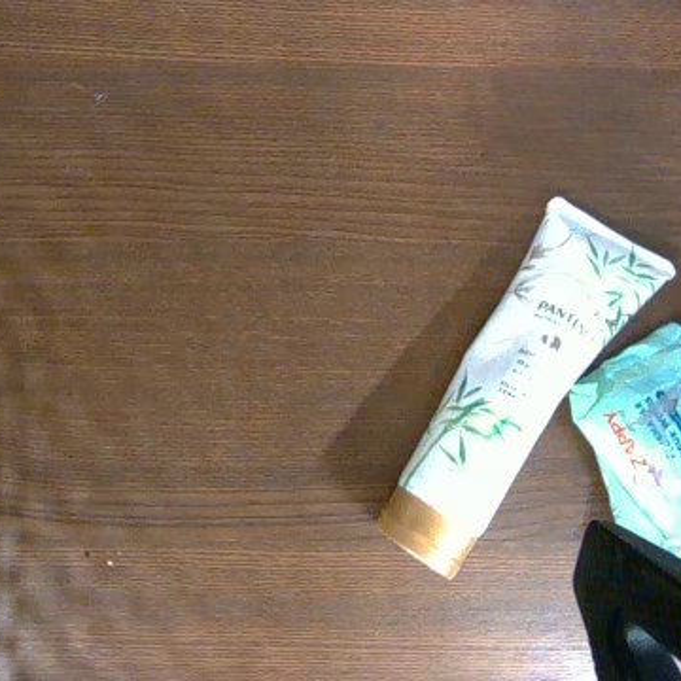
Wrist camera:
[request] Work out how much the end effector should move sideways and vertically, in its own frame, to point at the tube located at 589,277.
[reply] right 16.8 cm, down 4.2 cm
